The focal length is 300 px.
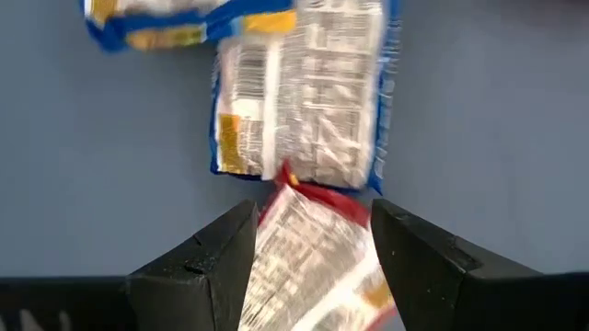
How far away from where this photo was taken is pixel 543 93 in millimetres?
183

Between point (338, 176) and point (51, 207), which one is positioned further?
point (51, 207)

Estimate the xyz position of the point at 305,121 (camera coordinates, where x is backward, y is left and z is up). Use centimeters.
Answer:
(-16.4, -0.7, 2.3)

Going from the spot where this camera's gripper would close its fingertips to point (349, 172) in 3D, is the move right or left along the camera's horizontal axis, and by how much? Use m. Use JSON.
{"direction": "right", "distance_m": 0.021}

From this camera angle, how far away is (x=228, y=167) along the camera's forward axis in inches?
6.79

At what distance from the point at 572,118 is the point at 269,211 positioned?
0.20m

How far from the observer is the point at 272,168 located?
0.17m

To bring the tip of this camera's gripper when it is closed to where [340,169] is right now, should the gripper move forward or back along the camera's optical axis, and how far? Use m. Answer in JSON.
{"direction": "forward", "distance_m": 0.057}

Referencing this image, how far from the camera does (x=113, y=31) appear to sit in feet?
0.48

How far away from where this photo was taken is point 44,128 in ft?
0.66

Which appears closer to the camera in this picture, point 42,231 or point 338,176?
point 338,176

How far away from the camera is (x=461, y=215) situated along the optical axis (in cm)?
19.6

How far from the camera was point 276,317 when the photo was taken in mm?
180

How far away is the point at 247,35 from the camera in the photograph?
0.16 metres

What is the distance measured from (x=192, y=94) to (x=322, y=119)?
0.293ft

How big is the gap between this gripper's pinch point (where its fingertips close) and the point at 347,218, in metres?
0.06

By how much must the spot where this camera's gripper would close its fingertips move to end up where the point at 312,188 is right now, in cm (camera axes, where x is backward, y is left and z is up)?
(-5.2, -0.1, 0.5)

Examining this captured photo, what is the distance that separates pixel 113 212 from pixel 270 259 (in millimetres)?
120

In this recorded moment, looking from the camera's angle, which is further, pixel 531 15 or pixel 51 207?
pixel 51 207

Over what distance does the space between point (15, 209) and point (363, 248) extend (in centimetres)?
24.1

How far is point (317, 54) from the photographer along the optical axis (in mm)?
158

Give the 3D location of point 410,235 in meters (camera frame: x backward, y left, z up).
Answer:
(-0.077, -0.031, -0.019)

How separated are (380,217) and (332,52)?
0.317ft

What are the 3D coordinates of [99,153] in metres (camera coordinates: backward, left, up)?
(-0.202, 0.131, 0.007)

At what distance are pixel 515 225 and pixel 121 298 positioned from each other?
234mm
